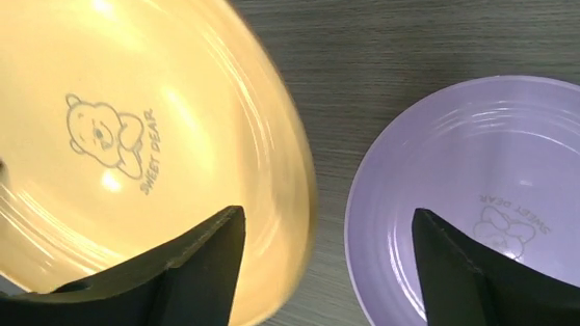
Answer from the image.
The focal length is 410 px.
Exercise: find the lateral displacement from the fingertips to the plate located at 538,167. I need it in cm. Roughly is fine. Just the number. Count left as positive.
-12
How far forward, along the gripper's axis, is the plate located at 538,167 from the tips of the jaws? I need it in cm. Roughly is fine. Just the number.
7
